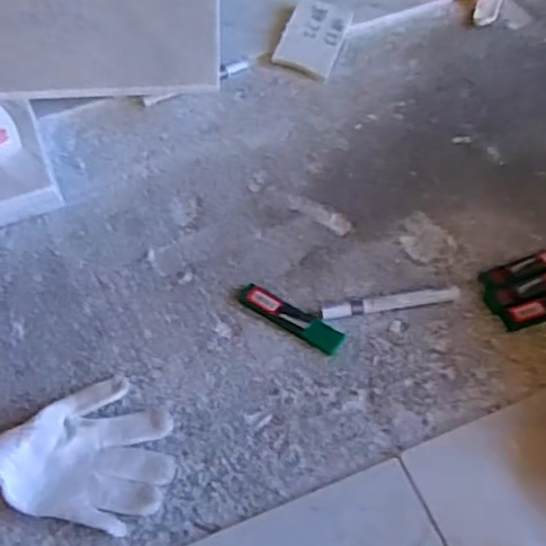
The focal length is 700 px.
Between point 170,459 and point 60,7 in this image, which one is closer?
point 170,459

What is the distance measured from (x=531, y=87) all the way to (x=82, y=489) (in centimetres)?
73.0

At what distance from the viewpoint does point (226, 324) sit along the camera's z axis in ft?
2.320

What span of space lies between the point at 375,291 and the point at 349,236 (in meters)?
0.077

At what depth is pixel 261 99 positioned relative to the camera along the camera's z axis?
89.1cm

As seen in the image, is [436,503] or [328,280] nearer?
[436,503]

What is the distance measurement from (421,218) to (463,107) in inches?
7.52

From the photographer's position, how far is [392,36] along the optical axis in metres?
0.961

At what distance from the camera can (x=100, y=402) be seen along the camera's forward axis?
64.5 centimetres

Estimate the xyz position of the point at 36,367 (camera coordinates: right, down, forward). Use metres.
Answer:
(-0.232, 0.095, 0.686)

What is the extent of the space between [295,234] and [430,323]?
179 millimetres

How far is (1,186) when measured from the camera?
75.7 cm

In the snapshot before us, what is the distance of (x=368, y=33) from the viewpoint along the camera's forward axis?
961 millimetres

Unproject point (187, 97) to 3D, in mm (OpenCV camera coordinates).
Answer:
(-107, -218, 895)

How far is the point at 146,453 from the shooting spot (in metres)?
0.623

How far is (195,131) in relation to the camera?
863 millimetres

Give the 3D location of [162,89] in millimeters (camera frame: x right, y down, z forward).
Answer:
(-138, -227, 894)

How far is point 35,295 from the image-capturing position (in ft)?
2.405

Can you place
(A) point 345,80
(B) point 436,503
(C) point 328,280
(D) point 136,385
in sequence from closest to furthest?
(B) point 436,503 → (D) point 136,385 → (C) point 328,280 → (A) point 345,80

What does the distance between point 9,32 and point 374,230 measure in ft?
1.713

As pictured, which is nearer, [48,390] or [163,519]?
[163,519]

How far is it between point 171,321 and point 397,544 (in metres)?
0.310

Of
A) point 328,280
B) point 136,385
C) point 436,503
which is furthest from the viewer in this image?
point 328,280
